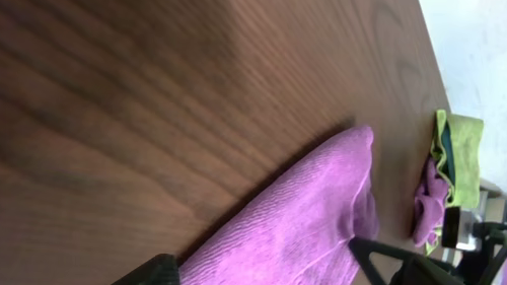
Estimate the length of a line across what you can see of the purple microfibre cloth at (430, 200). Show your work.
Actual size ≈ 13.6 cm
Edges: (422, 244), (436, 169)
Size in pixels = √((436 - 422)² + (244 - 169)²) = 76 px
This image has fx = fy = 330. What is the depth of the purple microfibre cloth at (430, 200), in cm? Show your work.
Distance from the camera = focal length · actual size / size in pixels = 330 · 13.6 / 76 = 59.1 cm
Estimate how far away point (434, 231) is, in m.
0.647
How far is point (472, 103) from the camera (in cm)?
71.9
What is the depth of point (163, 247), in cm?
17.5
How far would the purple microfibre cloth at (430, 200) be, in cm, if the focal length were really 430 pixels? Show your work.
Distance from the camera = focal length · actual size / size in pixels = 430 · 13.6 / 76 = 76.9 cm
